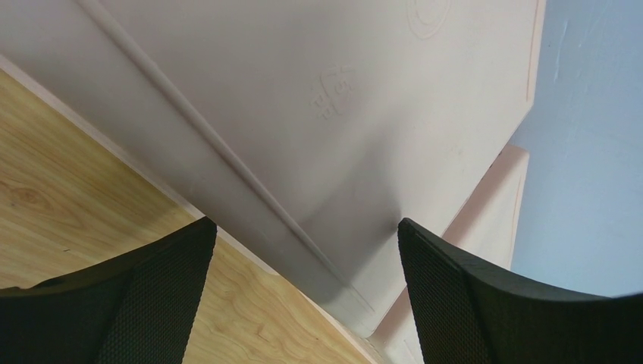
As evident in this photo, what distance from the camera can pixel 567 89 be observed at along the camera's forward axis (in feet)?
0.729

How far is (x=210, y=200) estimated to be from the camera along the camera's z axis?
8.7cm

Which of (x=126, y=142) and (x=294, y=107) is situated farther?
(x=294, y=107)

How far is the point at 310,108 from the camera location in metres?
0.098

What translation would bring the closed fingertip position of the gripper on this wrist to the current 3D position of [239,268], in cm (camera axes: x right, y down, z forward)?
(-4.4, 3.7, 5.8)

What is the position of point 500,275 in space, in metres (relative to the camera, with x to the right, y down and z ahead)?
(0.046, 0.024, 0.081)

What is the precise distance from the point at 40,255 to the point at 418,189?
16.4 centimetres

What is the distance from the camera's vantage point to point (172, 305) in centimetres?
10.5

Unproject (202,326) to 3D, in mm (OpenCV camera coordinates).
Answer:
(-73, 92, 204)

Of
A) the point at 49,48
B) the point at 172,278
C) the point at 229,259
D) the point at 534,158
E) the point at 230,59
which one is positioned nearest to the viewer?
the point at 49,48

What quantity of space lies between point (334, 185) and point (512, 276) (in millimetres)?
60

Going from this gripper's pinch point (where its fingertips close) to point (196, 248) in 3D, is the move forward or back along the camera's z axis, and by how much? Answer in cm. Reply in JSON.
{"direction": "back", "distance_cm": 2.5}

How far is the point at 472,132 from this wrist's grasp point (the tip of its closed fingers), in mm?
103

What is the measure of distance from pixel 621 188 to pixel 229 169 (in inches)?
12.09

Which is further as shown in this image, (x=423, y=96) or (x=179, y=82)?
(x=423, y=96)

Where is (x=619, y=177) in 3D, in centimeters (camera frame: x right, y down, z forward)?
(22.9, -0.2, 24.6)

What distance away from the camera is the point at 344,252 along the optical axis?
5.24 inches

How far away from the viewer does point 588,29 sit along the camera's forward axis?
0.189 meters

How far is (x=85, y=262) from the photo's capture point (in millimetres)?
141

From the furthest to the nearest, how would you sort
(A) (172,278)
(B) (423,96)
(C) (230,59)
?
(B) (423,96), (A) (172,278), (C) (230,59)

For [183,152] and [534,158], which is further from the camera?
[534,158]

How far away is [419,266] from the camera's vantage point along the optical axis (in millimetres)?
115

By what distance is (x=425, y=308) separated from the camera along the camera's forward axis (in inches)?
4.29

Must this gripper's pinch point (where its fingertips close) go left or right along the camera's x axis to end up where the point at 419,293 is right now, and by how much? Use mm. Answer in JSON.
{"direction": "right", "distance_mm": 42}

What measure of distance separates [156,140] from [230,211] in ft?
0.094

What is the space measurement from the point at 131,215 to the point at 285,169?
0.299ft

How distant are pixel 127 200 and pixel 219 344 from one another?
129 millimetres
